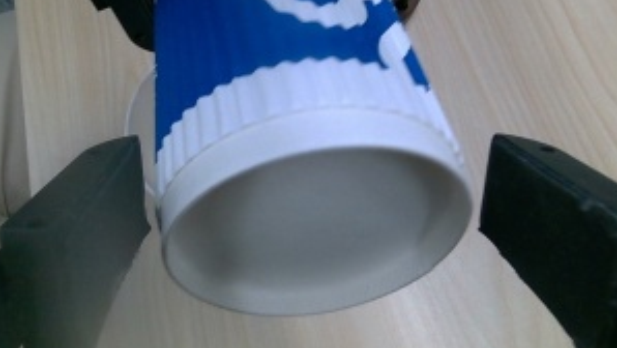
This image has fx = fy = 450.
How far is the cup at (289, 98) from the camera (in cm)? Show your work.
Physical span ≈ 5.8 cm
Endpoints: (155, 100), (434, 97)
Apparent span = √((434 - 155)² + (100 - 97)²) = 279 px
Distance = focal length · physical span / apparent span = 450 · 5.8 / 279 = 9.4 cm
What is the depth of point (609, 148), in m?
0.274
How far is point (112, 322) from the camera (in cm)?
24.7
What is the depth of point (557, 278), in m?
0.077
